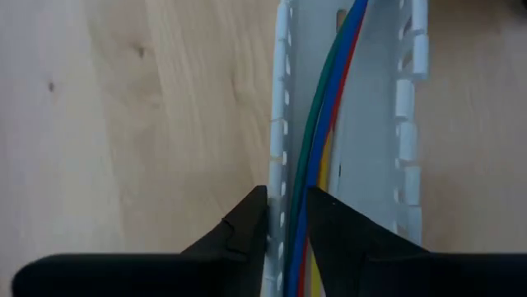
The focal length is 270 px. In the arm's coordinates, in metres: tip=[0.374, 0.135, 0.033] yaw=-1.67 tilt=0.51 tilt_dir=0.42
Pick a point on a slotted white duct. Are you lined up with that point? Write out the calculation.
Slotted white duct: pixel (346, 148)
Going straight down, the gripper lands at: (289, 197)
Offset right in the image ≈ 0.023 m
Offset up in the image ≈ 0.020 m
Image right, in the arm's axes = (cos(yaw), sin(yaw)) = (cos(-1.67), sin(-1.67)) = (-0.099, -0.995)
Image up, in the arm's axes = (-sin(yaw), cos(yaw)) = (0.995, -0.099)
Move = offset right × image right + offset up × image up = 0.023 × (-0.099, -0.995) + 0.020 × (0.995, -0.099) = (0.018, -0.025) m
Goal = tip + move = (0.374, 0.135) + (0.018, -0.025) = (0.392, 0.110) m
Distance to move = √(0.018² + (-0.025)²) = 0.031 m
Lined up (within 0.02 m)? 0.031 ≥ 0.02, so no
